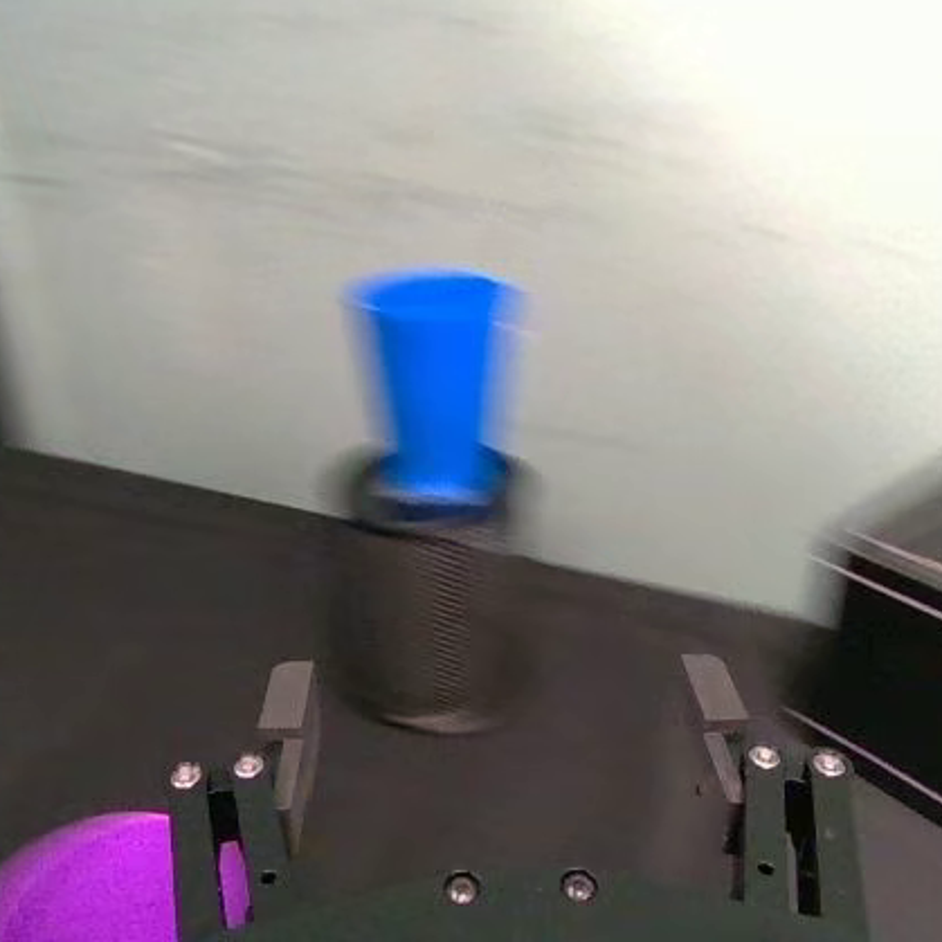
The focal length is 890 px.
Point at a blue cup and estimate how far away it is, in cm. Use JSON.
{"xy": [437, 322], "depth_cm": 33.3}
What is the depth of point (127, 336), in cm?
96.5
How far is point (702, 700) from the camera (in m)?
0.149
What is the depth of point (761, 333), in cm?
64.8
